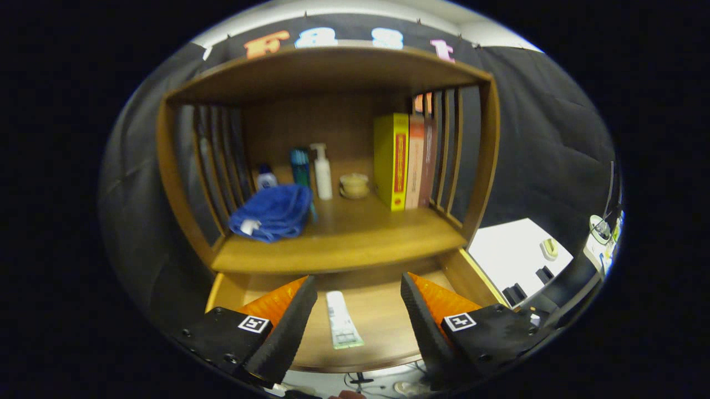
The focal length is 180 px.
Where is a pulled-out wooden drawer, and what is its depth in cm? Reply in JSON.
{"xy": [383, 316], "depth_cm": 31.9}
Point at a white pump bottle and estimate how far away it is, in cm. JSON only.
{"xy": [321, 171], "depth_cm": 55.9}
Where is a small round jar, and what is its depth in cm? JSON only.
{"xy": [355, 186], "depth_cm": 57.1}
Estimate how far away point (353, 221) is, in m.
0.452
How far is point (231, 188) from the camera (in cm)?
41.8
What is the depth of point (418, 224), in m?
0.427
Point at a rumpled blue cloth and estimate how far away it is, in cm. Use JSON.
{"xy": [272, 213], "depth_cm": 37.0}
